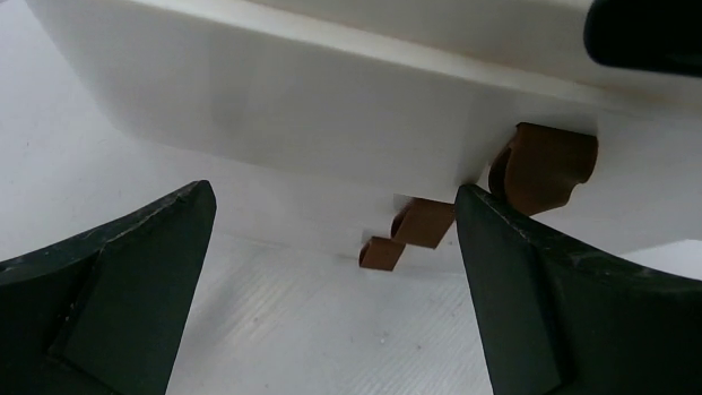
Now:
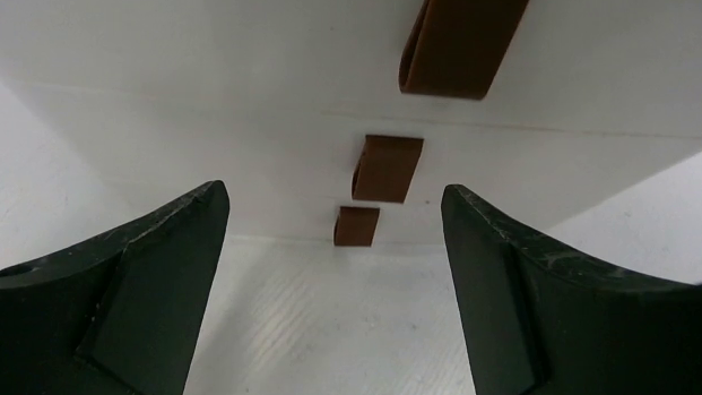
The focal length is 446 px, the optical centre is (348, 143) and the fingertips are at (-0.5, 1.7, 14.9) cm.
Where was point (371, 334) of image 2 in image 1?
[380, 348]
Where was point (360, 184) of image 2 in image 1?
[401, 230]
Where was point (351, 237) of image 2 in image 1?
[377, 261]
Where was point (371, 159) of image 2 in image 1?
[414, 213]
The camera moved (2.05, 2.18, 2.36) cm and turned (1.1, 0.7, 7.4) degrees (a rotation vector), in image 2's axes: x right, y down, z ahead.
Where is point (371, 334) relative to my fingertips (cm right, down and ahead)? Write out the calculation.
In image 1: (380, 348)
Lens distortion: small
With the camera's turn undone = (380, 348) rotated by (-1.1, -0.7, -7.4) degrees = (402, 353)
Parallax in x = 402 - 371 = 31 px
Pixels from centre = 402 - 348 = 54 px
Depth = (focal length × move right - pixels from centre × move ahead) / parallax = (446 × 2.05 - 54 × 2.36) / 31 = (914.3 - 127.44) / 31 = 786.86 / 31 = 25.4 cm
Right of the camera = (x - centre x) × depth / focal length = (371 - 348) × 25.4 / 446 = 1.3 cm
Down from the camera = (y - centre y) × depth / focal length = (334 - 143) × 25.4 / 446 = 10.9 cm
From the fingertips = (right, down, depth) - fingertips = (1.3, 10.9, 25.4) - (-0.5, 1.7, 14.9) = (1.8, 9.2, 10.5) cm
If I closed now, would that point be between the fingertips? no
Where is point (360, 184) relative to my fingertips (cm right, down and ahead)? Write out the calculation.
In image 1: (401, 230)
Lens distortion: small
With the camera's turn undone = (401, 230) rotated by (-1.1, -0.7, -7.4) degrees = (407, 232)
Parallax in y = 232 - 184 = 48 px
Pixels from centre = 232 - 143 = 89 px
Depth = (focal length × move down - pixels from centre × move ahead) / parallax = (446 × 2.18 - 89 × 2.36) / 48 = (972.28 - 210.04) / 48 = 762.24 / 48 = 15.9 cm
Right of the camera = (x - centre x) × depth / focal length = (360 - 348) × 15.9 / 446 = 0.4 cm
Down from the camera = (y - centre y) × depth / focal length = (184 - 143) × 15.9 / 446 = 1.5 cm
From the fingertips = (right, down, depth) - fingertips = (0.4, 1.5, 15.9) - (-0.5, 1.7, 14.9) = (0.9, -0.2, 1.0) cm
If I closed now, would that point be between the fingertips? maybe
